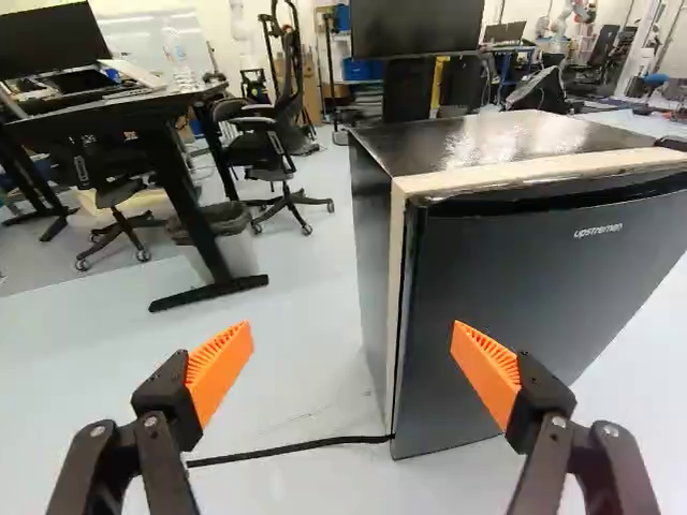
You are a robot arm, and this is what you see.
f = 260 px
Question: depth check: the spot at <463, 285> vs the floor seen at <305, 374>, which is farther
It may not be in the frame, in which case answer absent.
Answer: The floor seen at <305, 374>

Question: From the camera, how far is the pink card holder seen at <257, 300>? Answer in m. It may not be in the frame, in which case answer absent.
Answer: absent

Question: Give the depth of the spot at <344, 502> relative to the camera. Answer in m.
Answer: 0.673 m

